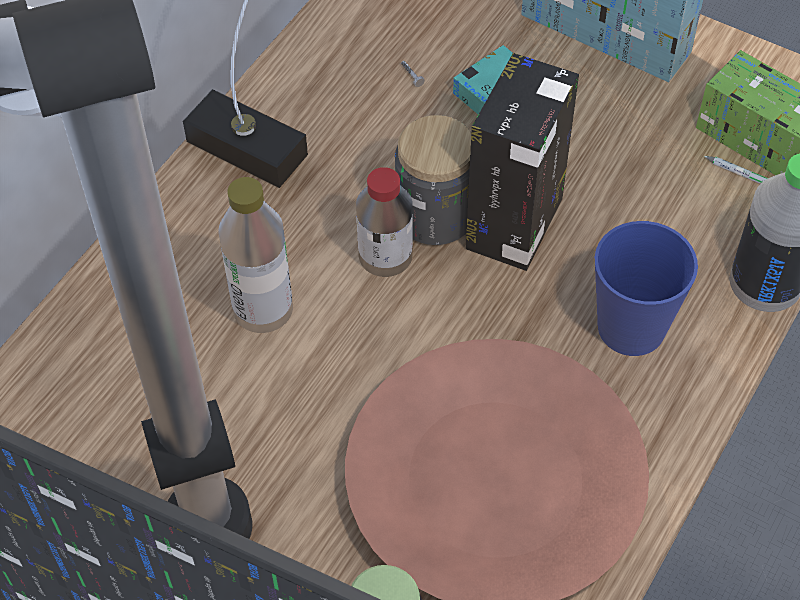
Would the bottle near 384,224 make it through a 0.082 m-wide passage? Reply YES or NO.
YES
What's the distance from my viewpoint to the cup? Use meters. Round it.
1.4
